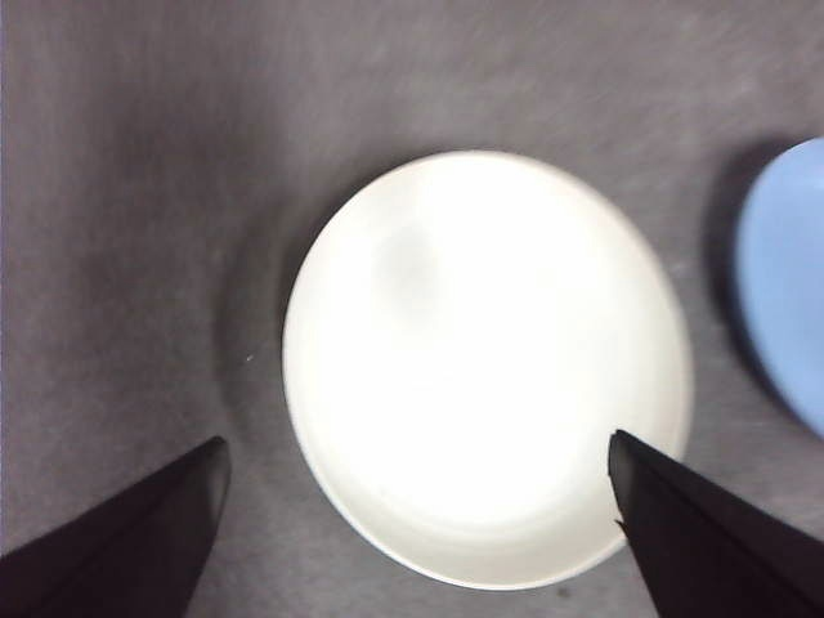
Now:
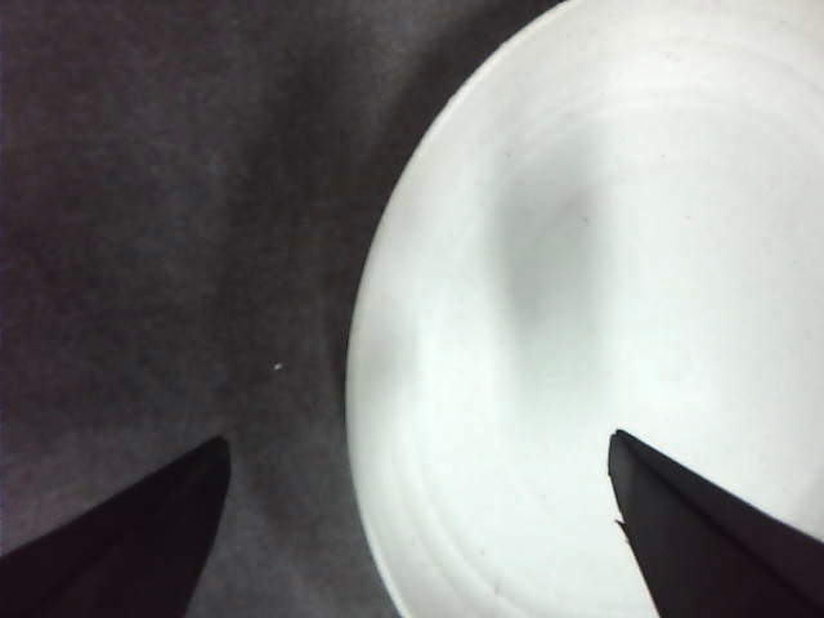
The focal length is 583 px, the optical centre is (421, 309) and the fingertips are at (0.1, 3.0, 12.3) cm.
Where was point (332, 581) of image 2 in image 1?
[281, 485]
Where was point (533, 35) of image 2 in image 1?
[388, 179]
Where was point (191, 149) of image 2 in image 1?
[205, 248]
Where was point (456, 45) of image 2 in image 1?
[346, 190]
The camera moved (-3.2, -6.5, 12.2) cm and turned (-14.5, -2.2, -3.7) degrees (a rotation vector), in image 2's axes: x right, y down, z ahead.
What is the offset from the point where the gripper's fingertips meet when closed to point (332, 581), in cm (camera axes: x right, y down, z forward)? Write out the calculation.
Same point in image 1: (281, 485)
Lens distortion: small
Corrected for the turn = (281, 485) rotated by (14.5, 2.2, 3.7) degrees = (304, 324)
Disparity in y = 324 - 581 = -257 px
Pixels from centre = 324 - 309 = 15 px
Depth = (focal length · move down - pixels from centre · move ahead) / disparity = (583 · (-6.5) - 15 · 12.2) / (-257) = (-3789.5 - 183) / (-257) = -3972.5 / (-257) = 15.5 cm
Right of the camera = (x - centre x) · depth / focal length = (332 - 421) · 15.5 / 583 = -2.4 cm
Down from the camera = (y - centre y) · depth / focal length = (581 - 309) · 15.5 / 583 = 7.2 cm
Offset = (right, down, depth) - fingertips = (-2.4, 7.2, 15.5) - (0.1, 3.0, 12.3) = (-2.5, 4.2, 3.2) cm
Between the fingers? no
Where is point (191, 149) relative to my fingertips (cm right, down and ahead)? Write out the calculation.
Same point in image 1: (205, 248)
Lens distortion: small
Corrected for the turn = (205, 248) rotated by (14.5, 2.2, 3.7) degrees = (227, 79)
Disparity in y = 79 - 149 = -70 px
Pixels from centre = 79 - 309 = -230 px
Depth = (focal length · move down - pixels from centre · move ahead) / disparity = (583 · (-6.5) - (-230) · 12.2) / (-70) = (-3789.5 - (-2806)) / (-70) = -983.5 / (-70) = 14.1 cm
Right of the camera = (x - centre x) · depth / focal length = (191 - 421) · 14.1 / 583 = -5.6 cm
Down from the camera = (y - centre y) · depth / focal length = (149 - 309) · 14.1 / 583 = -3.9 cm
Offset = (right, down, depth) - fingertips = (-5.6, -3.9, 14.1) - (0.1, 3.0, 12.3) = (-5.7, -6.9, 1.8) cm
Between the fingers? no
